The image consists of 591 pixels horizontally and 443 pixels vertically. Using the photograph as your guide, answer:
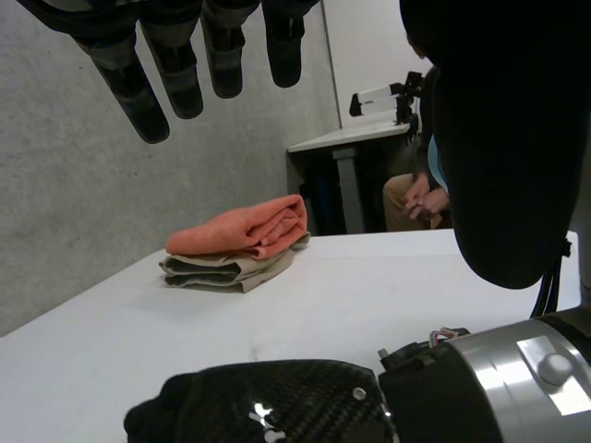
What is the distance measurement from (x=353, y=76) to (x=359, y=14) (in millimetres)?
407

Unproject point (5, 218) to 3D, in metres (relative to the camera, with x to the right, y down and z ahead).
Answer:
(-0.525, -0.011, 0.647)

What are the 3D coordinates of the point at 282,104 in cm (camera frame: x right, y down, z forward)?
(-7.2, -60.6, 182.9)

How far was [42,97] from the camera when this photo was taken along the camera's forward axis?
2.374 ft

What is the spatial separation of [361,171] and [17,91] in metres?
1.438

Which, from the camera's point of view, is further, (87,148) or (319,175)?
(319,175)

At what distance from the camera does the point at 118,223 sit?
872 millimetres

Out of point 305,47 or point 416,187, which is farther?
point 305,47

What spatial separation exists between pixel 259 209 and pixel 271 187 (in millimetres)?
1053

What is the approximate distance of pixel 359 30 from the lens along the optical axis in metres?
2.552

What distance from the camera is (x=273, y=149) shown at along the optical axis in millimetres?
1705

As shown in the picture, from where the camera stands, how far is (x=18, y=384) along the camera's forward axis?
466mm

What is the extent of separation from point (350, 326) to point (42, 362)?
17.26 inches

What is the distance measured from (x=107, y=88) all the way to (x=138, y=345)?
2.168 ft

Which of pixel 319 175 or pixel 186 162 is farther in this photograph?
pixel 319 175

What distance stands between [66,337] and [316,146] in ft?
4.728

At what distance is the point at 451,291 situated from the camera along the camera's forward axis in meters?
0.482

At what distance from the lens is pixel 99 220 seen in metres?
0.825

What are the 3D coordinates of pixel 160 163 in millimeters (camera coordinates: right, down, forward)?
(-381, -171, 1013)

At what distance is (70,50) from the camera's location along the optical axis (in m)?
0.785

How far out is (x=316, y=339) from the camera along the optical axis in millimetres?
438

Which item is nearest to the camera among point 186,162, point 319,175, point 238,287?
point 238,287

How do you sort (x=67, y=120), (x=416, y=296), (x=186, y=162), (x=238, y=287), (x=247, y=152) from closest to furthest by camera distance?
(x=416, y=296) < (x=238, y=287) < (x=67, y=120) < (x=186, y=162) < (x=247, y=152)
